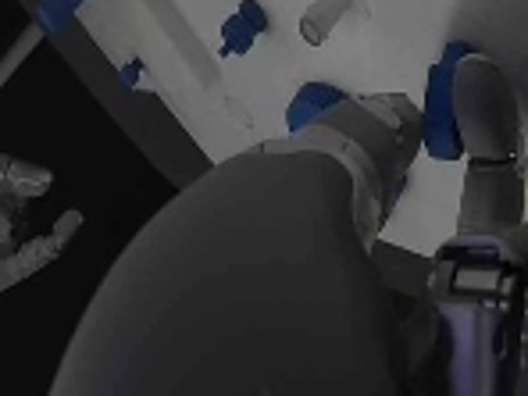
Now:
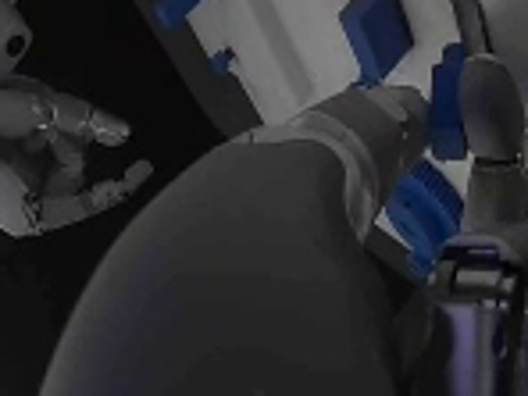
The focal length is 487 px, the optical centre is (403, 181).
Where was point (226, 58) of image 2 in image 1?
[135, 70]
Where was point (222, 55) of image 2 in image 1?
[131, 67]
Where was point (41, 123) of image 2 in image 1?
out of view
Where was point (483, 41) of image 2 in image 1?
out of view
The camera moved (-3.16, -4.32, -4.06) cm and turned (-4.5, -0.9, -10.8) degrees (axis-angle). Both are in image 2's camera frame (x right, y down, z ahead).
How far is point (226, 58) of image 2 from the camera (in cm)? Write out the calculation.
In image 1: (135, 70)
Lens distortion: too large to triangulate
Depth ≈ 32.3 cm
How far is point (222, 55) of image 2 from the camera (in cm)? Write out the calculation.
In image 1: (131, 67)
Lens distortion: too large to triangulate
Depth ≈ 32.2 cm
